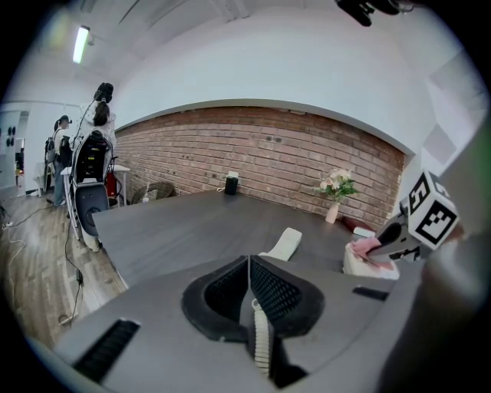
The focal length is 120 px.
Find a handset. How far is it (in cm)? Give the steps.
Position in the image: (288, 241)
Edges: (277, 241), (291, 256)
Size in the image = sqrt((291 - 277)^2 + (256 - 241)^2) = 21 px
Physical size ≈ 5.1 cm
Distance = focal length * physical size / size in the image = 120 * 5.1 / 21 = 29.1 cm
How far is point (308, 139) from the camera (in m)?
0.697
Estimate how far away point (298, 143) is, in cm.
72.4
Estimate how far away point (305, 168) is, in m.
0.737
